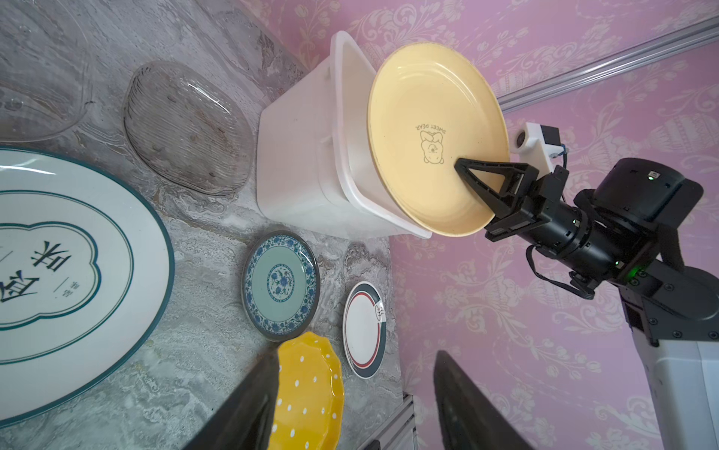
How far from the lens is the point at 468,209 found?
11.83 inches

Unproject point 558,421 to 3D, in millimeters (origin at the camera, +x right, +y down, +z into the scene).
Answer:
(441, 409, 551)

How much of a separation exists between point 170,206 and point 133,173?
0.144 feet

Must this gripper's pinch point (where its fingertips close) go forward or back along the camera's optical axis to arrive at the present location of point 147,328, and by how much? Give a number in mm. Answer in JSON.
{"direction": "forward", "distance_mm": 140}

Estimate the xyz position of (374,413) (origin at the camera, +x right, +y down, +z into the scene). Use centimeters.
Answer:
(3.9, 39.0, 54.7)

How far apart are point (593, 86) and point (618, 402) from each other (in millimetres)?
669

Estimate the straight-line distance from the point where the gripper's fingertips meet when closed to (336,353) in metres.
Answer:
0.432

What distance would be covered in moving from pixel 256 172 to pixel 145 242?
0.176 m

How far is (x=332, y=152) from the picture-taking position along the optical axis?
0.287 m

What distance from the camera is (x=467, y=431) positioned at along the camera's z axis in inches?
2.67

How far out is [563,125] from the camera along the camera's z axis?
0.645 m

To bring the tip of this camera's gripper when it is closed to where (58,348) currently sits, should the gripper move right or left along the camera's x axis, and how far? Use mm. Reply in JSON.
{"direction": "left", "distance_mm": 232}

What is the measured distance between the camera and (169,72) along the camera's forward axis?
12.14 inches

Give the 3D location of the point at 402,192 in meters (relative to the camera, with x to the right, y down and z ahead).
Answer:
(0.048, -0.028, 0.265)

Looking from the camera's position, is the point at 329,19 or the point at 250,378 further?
the point at 329,19

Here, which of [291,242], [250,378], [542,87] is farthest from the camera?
[542,87]

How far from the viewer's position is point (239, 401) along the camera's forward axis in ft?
0.227

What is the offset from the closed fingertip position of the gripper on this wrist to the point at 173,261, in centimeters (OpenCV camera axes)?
(-18.8, -1.2, 16.6)

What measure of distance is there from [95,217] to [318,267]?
29.3 cm

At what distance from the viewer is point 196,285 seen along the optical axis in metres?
0.293

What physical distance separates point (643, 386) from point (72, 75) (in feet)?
3.190

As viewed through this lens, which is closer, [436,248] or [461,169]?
[461,169]

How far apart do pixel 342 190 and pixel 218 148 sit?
0.626 feet

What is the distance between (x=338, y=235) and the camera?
509mm

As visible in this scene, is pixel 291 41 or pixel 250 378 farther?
pixel 291 41

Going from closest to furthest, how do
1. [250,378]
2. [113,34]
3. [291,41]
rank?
[250,378], [113,34], [291,41]

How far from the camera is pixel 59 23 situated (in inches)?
9.19
